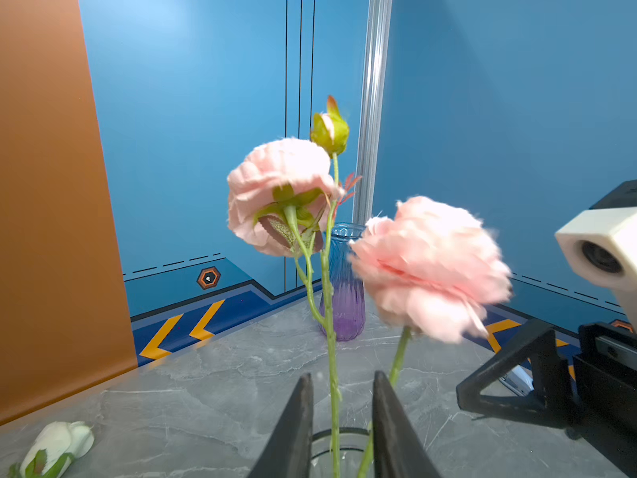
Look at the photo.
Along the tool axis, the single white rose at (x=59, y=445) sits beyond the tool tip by 11.2 centimetres.
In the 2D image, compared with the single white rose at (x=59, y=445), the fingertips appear higher.
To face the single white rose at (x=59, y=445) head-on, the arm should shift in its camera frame down.
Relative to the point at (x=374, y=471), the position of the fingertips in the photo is higher.
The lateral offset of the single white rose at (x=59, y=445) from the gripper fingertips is 33.2 centimetres to the left.
